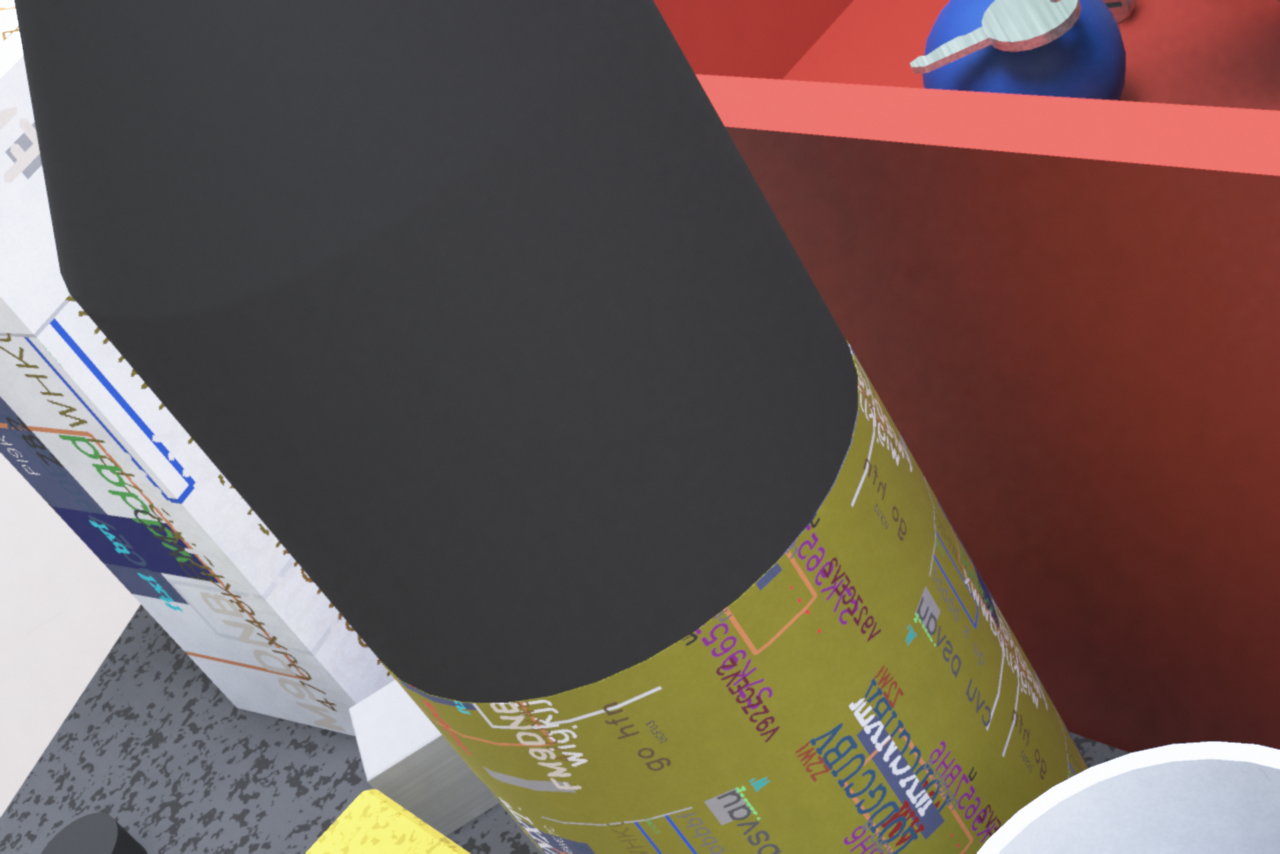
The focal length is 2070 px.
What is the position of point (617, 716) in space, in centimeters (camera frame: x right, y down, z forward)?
(-0.3, 4.1, 29.4)

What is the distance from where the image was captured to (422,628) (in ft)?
0.947

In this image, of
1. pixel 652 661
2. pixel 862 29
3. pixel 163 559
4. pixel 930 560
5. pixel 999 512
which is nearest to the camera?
pixel 652 661

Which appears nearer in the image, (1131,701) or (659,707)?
(659,707)

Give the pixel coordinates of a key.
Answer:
(1007, 30)

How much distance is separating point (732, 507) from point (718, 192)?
0.140ft

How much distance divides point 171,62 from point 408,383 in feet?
0.157

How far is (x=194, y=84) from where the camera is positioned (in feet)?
0.797

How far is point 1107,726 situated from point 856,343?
0.364ft

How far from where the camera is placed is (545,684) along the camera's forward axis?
290mm

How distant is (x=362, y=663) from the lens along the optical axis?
21.44 inches

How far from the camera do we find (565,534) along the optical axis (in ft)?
0.897

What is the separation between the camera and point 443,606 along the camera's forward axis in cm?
28.3

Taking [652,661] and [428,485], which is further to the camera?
[652,661]

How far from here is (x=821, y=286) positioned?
37.3 centimetres

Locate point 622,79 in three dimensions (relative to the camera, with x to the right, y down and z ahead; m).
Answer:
(-0.002, -0.044, 0.260)

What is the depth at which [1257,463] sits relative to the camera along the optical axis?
1.070ft

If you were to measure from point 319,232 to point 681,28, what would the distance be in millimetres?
445
